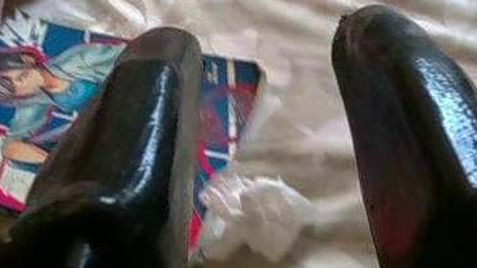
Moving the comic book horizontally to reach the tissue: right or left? right
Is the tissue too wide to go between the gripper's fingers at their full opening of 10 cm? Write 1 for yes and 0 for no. 0
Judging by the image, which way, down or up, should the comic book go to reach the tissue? down
